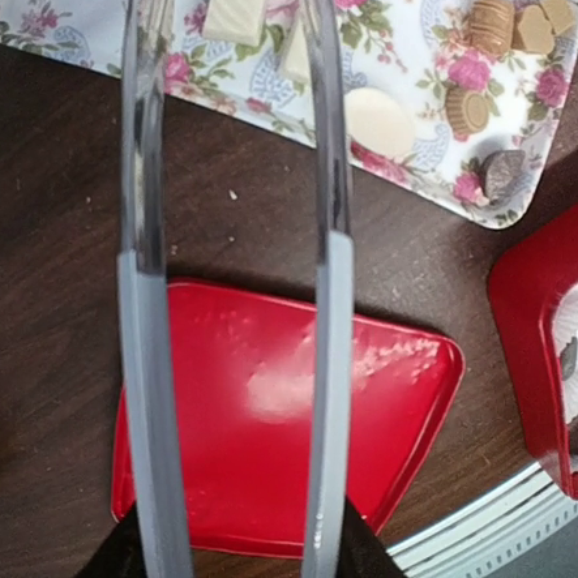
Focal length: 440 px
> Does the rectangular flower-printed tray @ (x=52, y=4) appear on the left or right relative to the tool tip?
left
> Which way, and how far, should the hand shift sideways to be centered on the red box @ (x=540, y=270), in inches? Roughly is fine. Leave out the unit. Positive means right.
6
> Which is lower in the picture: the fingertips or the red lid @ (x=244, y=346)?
The fingertips.
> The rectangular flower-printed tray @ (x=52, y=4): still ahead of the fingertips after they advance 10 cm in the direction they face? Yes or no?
Yes.
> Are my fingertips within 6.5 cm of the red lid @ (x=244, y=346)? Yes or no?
No.
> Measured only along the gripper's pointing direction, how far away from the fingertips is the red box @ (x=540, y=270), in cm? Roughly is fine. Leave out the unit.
11
